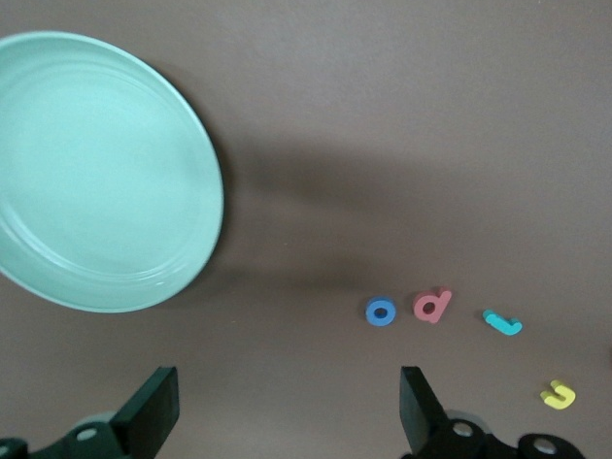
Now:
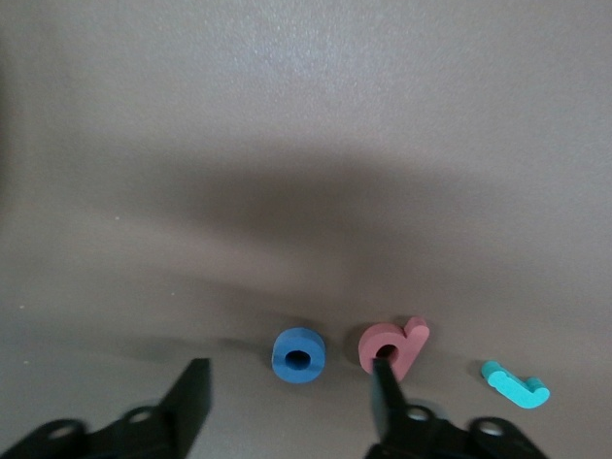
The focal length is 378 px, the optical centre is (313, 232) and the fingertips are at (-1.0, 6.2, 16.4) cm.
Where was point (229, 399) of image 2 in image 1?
[342, 335]
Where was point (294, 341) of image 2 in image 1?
[378, 303]
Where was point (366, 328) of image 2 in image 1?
[417, 293]
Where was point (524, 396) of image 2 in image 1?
[507, 328]
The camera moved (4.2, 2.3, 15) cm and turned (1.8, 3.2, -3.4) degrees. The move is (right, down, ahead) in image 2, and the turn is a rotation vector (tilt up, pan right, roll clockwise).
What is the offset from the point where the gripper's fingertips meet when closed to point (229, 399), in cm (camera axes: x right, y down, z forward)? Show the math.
Match in image 1: (342, 335)
Lens distortion: small
Corrected for the turn = (342, 335) rotated by (-1.8, -3.2, 3.4) degrees = (314, 349)
Parallax in x = 314 - 229 = 85 px
Pixels from centre = 314 - 313 = 1 px
Depth = (focal length * move right - pixels from centre * move ahead) / parallax = (378 * 4.2 - 1 * 15) / 85 = (1587.6 - 15) / 85 = 1572.6 / 85 = 18.5 cm
Right of the camera = (x - centre x) * depth / focal length = (229 - 313) * 18.5 / 378 = -4.1 cm
Down from the camera = (y - centre y) * depth / focal length = (399 - 232) * 18.5 / 378 = 8.2 cm
Offset = (right, down, depth) - fingertips = (-4.1, 8.2, 18.5) - (-1.0, 6.2, 16.4) = (-3.1, 2.0, 2.1) cm
Between the fingers? no
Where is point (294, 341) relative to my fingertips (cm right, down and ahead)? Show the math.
Match in image 1: (378, 303)
Lens distortion: small
Corrected for the turn = (378, 303) rotated by (-1.8, -3.2, 3.4) degrees = (352, 318)
Parallax in x = 352 - 294 = 58 px
Pixels from centre = 352 - 313 = 39 px
Depth = (focal length * move right - pixels from centre * move ahead) / parallax = (378 * 4.2 - 39 * 15) / 58 = (1587.6 - 585) / 58 = 1002.6 / 58 = 17.3 cm
Right of the camera = (x - centre x) * depth / focal length = (294 - 313) * 17.3 / 378 = -0.9 cm
Down from the camera = (y - centre y) * depth / focal length = (341 - 232) * 17.3 / 378 = 5.0 cm
Offset = (right, down, depth) - fingertips = (-0.9, 5.0, 17.3) - (-1.0, 6.2, 16.4) = (0.1, -1.2, 0.9) cm
Between the fingers? maybe
